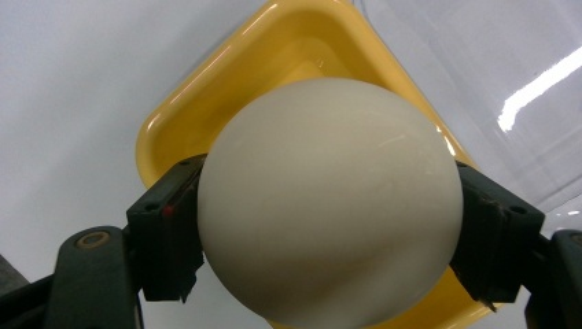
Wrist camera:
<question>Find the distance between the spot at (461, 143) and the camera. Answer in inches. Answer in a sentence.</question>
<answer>The image puts the spot at (461, 143) at a depth of 5.1 inches.</answer>
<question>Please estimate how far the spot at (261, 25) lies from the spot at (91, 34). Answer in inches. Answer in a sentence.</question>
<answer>Measured point to point, the spot at (261, 25) and the spot at (91, 34) are 3.8 inches apart.</answer>
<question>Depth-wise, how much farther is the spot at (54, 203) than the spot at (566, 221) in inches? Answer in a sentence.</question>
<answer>The offset in depth of the spot at (54, 203) relative to the spot at (566, 221) is 0.9 inches.</answer>
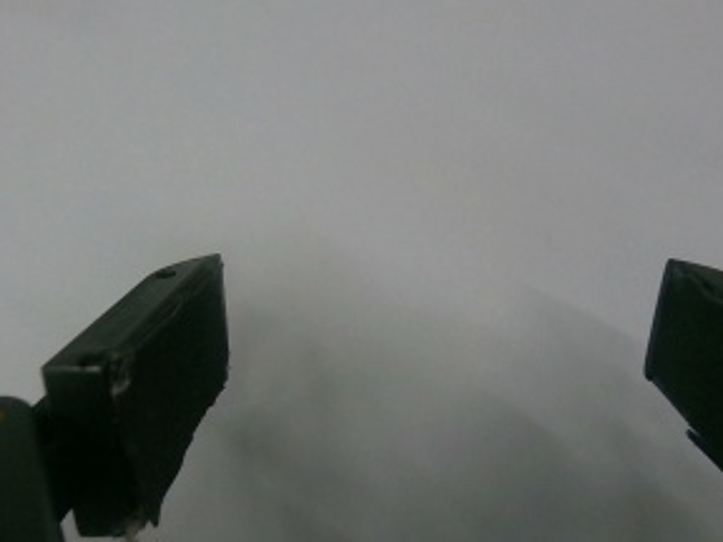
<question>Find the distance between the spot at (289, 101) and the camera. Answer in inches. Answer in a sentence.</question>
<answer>The image puts the spot at (289, 101) at a depth of 7.4 inches.</answer>
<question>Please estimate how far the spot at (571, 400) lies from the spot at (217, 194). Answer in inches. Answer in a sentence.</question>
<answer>Measured point to point, the spot at (571, 400) and the spot at (217, 194) are 4.4 inches apart.</answer>
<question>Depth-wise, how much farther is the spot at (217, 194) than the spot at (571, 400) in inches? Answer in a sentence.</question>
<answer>The offset in depth of the spot at (217, 194) relative to the spot at (571, 400) is 1.0 inches.</answer>
